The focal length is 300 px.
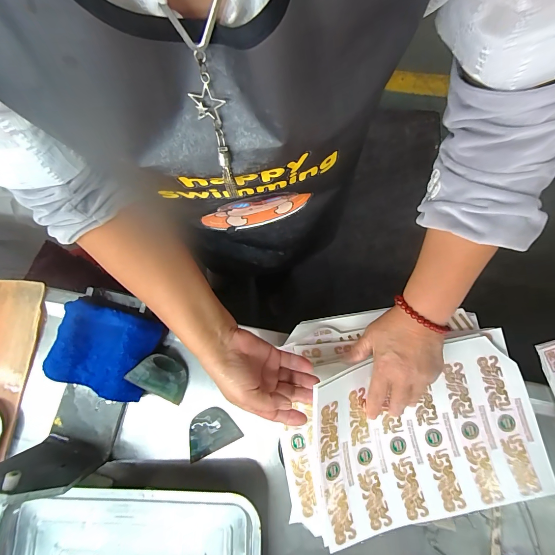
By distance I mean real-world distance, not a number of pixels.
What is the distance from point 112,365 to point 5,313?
9.48 inches

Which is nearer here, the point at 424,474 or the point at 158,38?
the point at 158,38

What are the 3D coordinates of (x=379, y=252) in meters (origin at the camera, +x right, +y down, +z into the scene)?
(0.380, -0.093, 1.115)

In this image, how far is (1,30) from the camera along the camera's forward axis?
136 mm

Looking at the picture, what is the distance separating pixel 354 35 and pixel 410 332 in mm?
289

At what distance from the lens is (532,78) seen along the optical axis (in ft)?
0.682

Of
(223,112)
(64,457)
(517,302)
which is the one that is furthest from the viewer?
(517,302)

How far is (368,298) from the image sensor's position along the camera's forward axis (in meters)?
1.076

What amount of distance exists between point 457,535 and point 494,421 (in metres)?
0.171

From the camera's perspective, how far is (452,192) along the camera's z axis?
284 millimetres

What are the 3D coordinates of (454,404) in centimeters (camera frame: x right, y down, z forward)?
(23.8, 17.2, 40.3)

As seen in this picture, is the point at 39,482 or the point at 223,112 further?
the point at 39,482

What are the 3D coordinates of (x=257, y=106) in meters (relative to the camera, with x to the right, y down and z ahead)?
(-0.011, -0.094, 0.164)

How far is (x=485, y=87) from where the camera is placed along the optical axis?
0.226 m

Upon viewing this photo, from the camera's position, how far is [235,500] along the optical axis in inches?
14.67

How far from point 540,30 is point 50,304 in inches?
26.85

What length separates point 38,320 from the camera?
51.1cm

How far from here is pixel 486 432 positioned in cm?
39.5

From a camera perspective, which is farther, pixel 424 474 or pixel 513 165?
pixel 424 474

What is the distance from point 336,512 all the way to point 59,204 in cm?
45.4

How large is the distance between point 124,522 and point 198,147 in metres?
0.506

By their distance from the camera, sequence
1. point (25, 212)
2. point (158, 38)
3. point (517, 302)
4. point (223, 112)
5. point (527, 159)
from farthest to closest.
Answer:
1. point (517, 302)
2. point (25, 212)
3. point (527, 159)
4. point (223, 112)
5. point (158, 38)

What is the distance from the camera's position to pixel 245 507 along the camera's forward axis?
0.373 m
